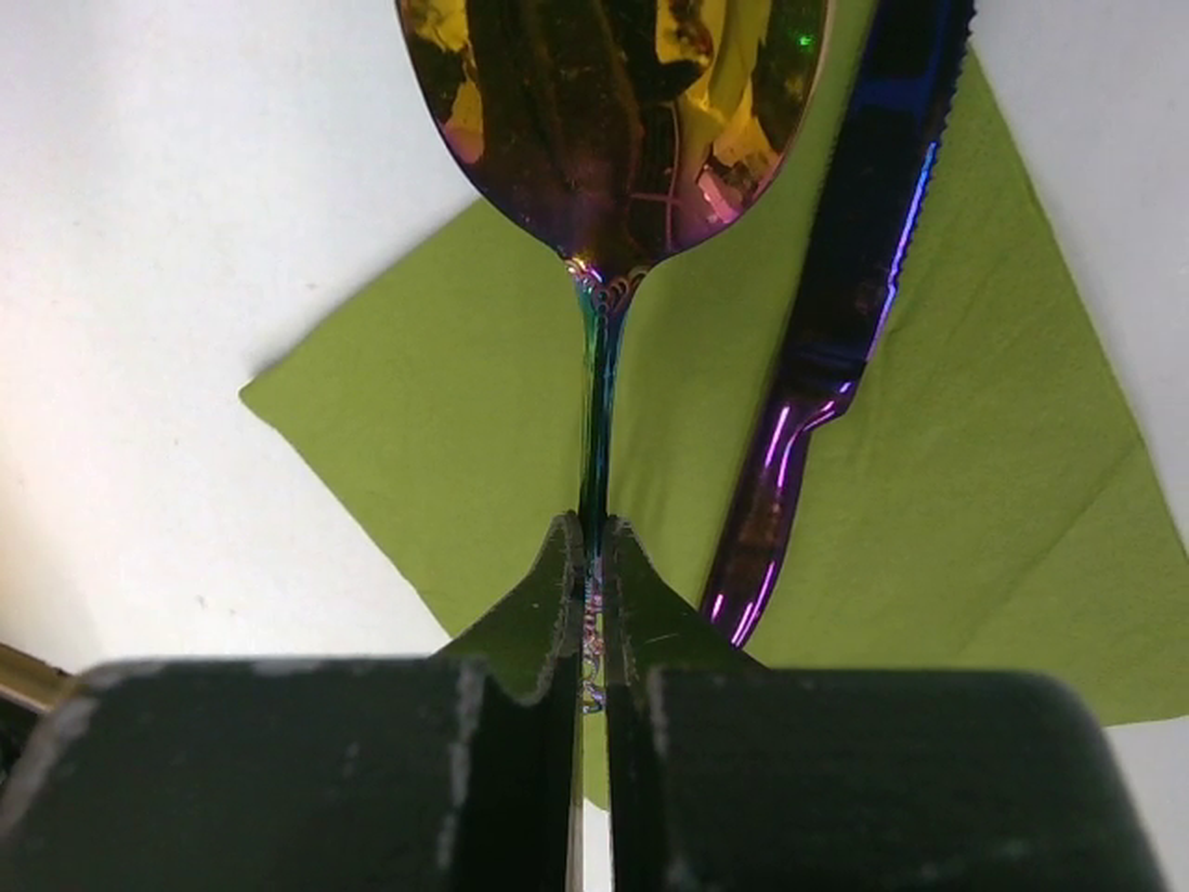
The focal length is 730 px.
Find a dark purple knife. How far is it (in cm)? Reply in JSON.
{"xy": [894, 121], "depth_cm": 13.5}
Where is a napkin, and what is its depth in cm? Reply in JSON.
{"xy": [985, 524], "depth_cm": 17.0}
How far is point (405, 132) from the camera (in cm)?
16.7
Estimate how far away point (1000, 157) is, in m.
0.134
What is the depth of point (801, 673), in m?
0.035
